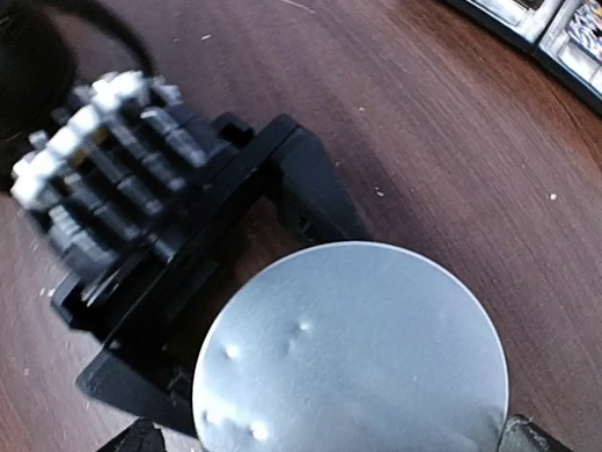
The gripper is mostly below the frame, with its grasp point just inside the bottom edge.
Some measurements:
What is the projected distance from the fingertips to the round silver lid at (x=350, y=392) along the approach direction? Still 0.6 cm.
